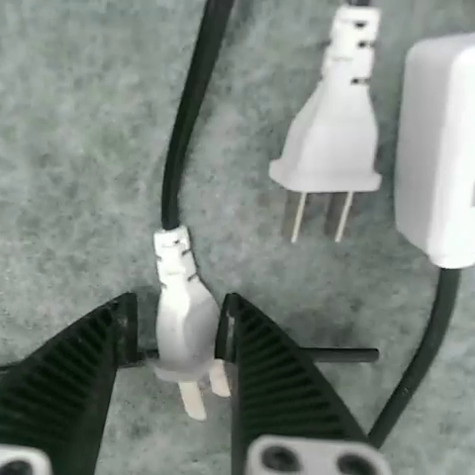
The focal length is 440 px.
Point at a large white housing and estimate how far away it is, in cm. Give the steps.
Position in the image: (444, 148)
Endpoints: (436, 38), (436, 264)
Size in the image = 264 - 38 = 226 px
Real size: about 5.4 cm
Depth = focal length * real size / size in the image = 440 * 5.4 / 226 = 10.5 cm
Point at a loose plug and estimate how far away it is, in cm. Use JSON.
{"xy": [330, 144], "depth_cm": 10.1}
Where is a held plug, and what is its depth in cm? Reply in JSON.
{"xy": [184, 318], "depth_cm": 12.2}
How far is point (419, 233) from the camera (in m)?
0.114
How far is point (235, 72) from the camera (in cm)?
10.5
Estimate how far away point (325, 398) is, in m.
0.088
